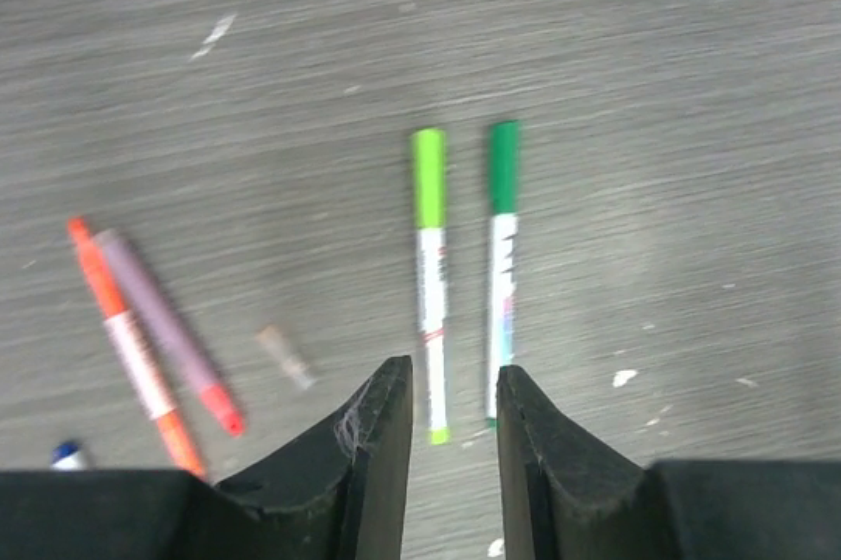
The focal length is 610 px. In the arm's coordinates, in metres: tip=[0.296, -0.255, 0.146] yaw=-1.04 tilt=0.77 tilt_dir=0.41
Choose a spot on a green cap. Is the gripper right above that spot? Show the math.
Green cap: pixel (430, 140)
Going straight down, the gripper lands at: (418, 303)
Offset right in the image ≈ 0.004 m
Offset up in the image ≈ 0.070 m
Image right, in the arm's axes = (cos(yaw), sin(yaw)) = (cos(-1.04), sin(-1.04)) = (0.506, -0.862)
Image up, in the arm's axes = (-sin(yaw), cos(yaw)) = (0.862, 0.506)
Move = offset right * image right + offset up * image up = 0.004 * (0.506, -0.862) + 0.070 * (0.862, 0.506) = (0.062, 0.032) m
Goal = tip + move = (0.296, -0.255) + (0.062, 0.032) = (0.358, -0.223) m
Distance to move = sqrt(0.062^2 + 0.032^2) = 0.070 m
Lined up (within 0.02 m)? 0.070 >= 0.02, so no
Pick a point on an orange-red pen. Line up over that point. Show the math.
Orange-red pen: pixel (126, 338)
Going straight down, the gripper lands at: (418, 303)
Offset right in the image ≈ -0.127 m
Offset up in the image ≈ -0.016 m
Image right, in the arm's axes = (cos(yaw), sin(yaw)) = (cos(-1.04), sin(-1.04)) = (0.506, -0.862)
Image up, in the arm's axes = (-sin(yaw), cos(yaw)) = (0.862, 0.506)
Move = offset right * image right + offset up * image up = -0.127 * (0.506, -0.862) + (-0.016) * (0.862, 0.506) = (-0.078, 0.101) m
Goal = tip + move = (0.296, -0.255) + (-0.078, 0.101) = (0.218, -0.154) m
Distance to move = sqrt((-0.078)^2 + 0.101^2) = 0.128 m
Lined up before moving (within 0.02 m)? 0.128 >= 0.02, so no
